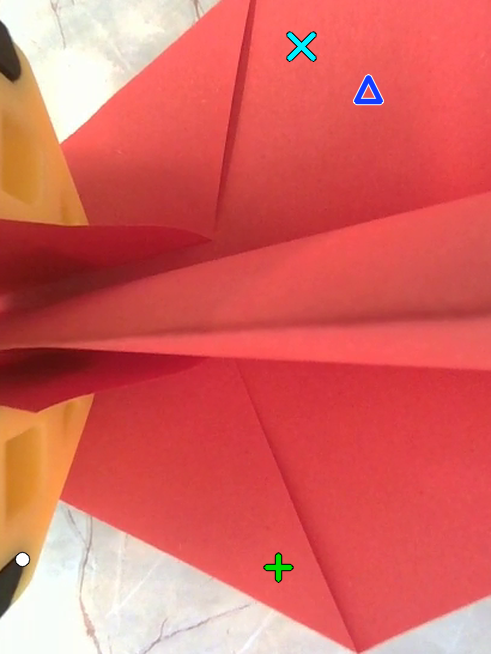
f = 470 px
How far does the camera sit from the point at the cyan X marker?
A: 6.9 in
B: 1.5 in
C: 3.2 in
C: 3.2 in
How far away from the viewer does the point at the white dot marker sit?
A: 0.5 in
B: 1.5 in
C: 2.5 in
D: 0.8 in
C: 2.5 in
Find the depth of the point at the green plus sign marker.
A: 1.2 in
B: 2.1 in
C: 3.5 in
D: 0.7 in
C: 3.5 in
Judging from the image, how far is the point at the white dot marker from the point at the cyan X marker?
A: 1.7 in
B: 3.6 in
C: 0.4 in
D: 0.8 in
B: 3.6 in
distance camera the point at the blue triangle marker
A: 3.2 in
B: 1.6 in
A: 3.2 in
